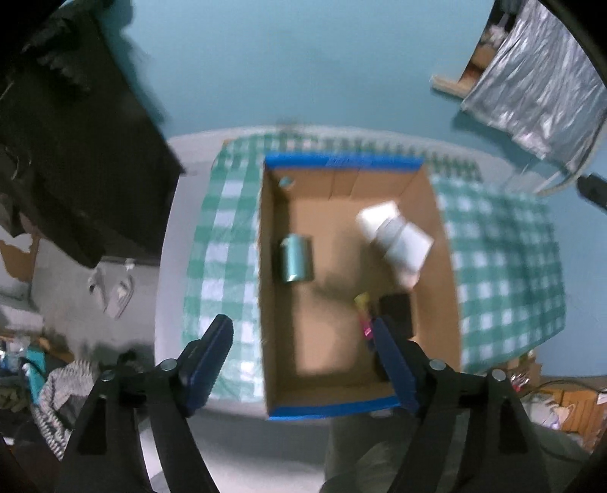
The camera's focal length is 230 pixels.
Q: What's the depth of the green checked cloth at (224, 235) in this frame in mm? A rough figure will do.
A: 351
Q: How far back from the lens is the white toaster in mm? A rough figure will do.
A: No white toaster visible.
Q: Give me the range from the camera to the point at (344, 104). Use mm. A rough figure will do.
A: 626
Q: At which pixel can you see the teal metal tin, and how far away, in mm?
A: (296, 258), 303 mm
